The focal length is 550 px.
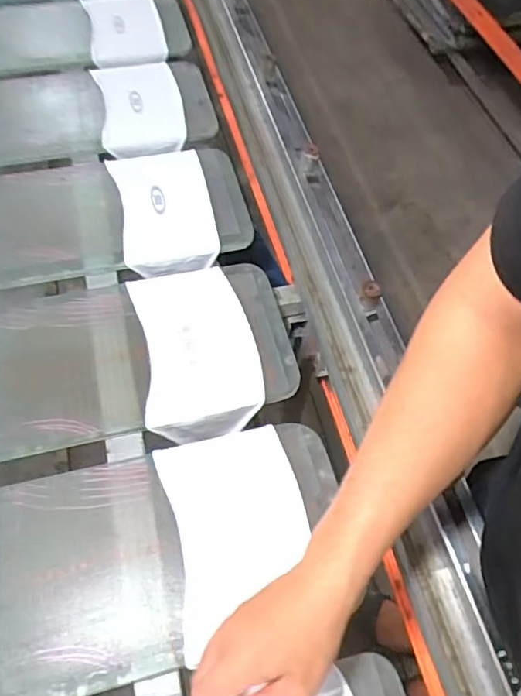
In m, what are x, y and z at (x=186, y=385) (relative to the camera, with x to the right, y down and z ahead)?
(-0.084, 0.042, 0.628)

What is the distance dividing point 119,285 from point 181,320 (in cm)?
10.0

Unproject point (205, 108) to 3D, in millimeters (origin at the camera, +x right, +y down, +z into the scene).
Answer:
(-94, -406, 934)

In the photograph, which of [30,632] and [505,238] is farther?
[30,632]

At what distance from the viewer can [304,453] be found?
23.24 inches

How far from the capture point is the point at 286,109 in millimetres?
877

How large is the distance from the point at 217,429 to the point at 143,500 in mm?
135

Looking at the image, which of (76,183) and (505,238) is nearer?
(505,238)

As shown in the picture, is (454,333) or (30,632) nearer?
(454,333)

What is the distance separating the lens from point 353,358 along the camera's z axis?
0.657 meters

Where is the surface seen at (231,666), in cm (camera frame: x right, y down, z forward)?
(-2.0, 22.3, 38.4)

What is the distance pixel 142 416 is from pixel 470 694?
1.333 ft

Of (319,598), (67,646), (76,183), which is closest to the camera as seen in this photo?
(319,598)

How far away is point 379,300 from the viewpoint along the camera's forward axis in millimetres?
652

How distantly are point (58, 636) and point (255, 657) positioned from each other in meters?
0.208

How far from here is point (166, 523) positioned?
21.34 inches

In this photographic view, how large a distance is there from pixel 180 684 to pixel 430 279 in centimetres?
153.1

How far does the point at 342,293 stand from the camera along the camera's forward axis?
70.3cm

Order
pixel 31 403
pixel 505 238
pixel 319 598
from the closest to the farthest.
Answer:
1. pixel 505 238
2. pixel 319 598
3. pixel 31 403

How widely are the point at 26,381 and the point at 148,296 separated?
0.176m

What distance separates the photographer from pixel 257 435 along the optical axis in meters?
0.609

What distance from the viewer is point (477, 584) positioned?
19.59 inches

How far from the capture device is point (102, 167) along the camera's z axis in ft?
2.675
